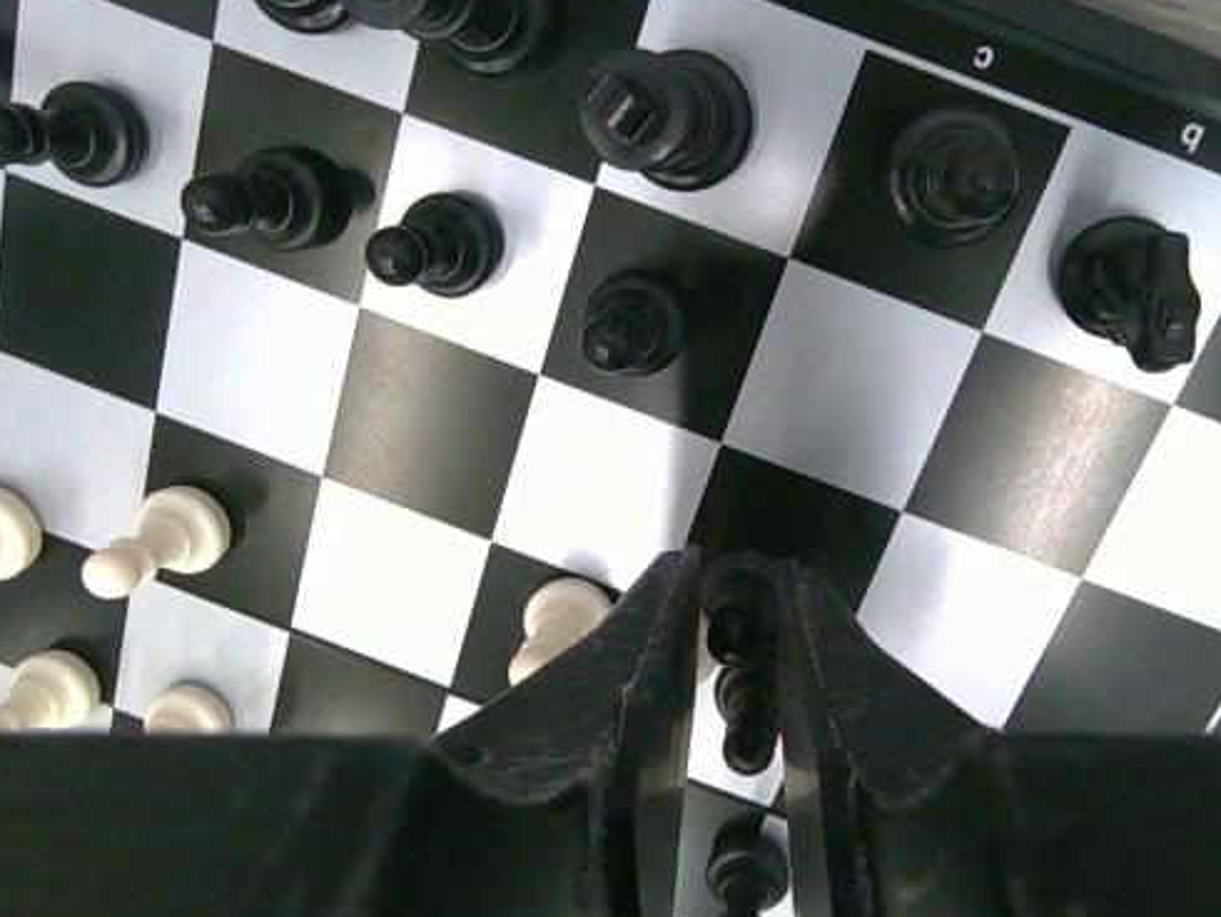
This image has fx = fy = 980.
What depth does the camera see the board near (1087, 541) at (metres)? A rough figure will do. 0.16 metres.
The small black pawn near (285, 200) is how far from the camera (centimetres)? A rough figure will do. 14 centimetres.
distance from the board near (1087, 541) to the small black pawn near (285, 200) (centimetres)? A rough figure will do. 13 centimetres.
